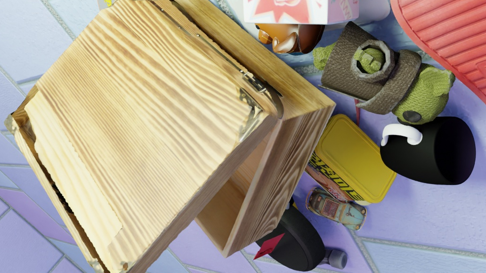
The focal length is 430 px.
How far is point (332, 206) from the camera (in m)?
0.746
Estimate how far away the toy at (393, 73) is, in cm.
48.3
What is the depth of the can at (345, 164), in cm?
64.8
